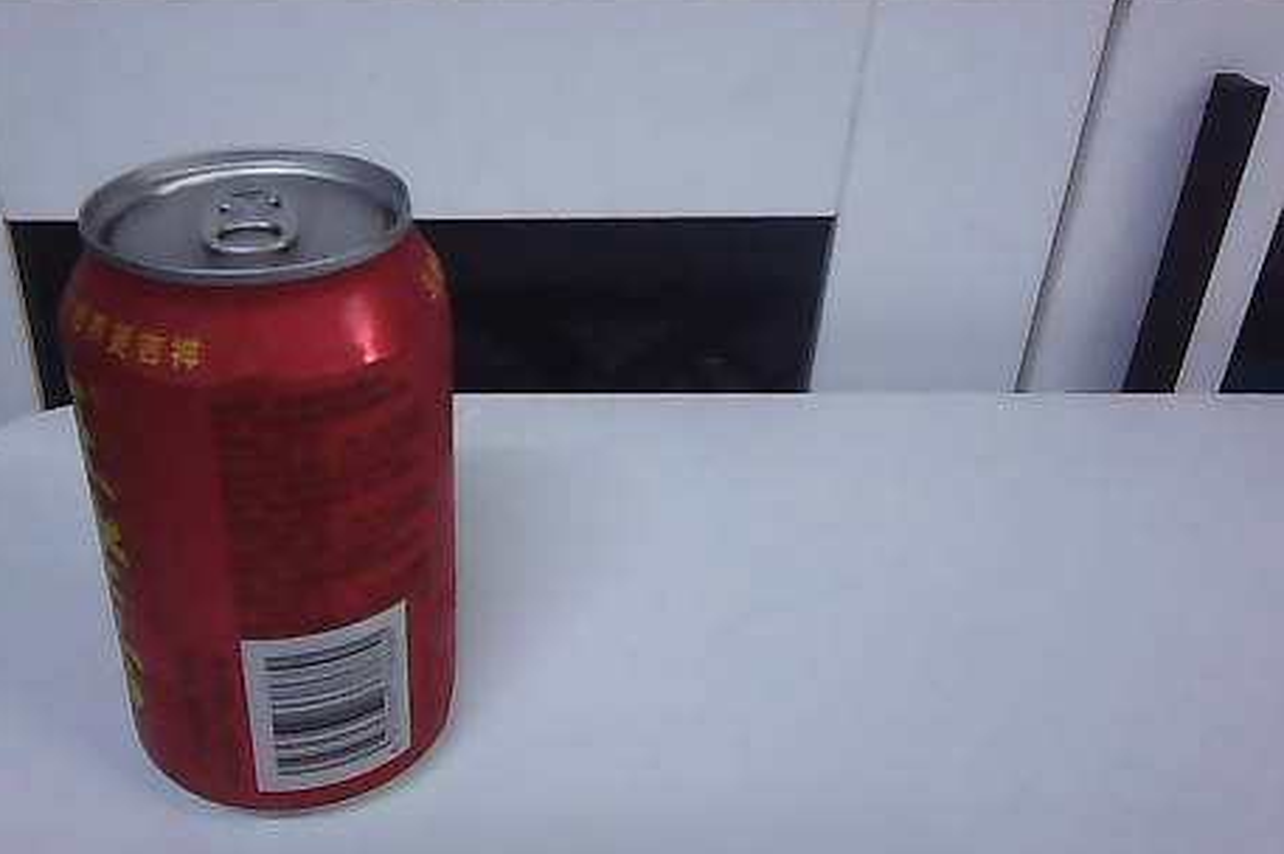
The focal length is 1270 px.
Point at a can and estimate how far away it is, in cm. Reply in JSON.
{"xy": [262, 484], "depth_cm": 20.4}
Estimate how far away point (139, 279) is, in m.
0.193
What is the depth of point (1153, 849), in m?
0.253
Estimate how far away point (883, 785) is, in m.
0.265
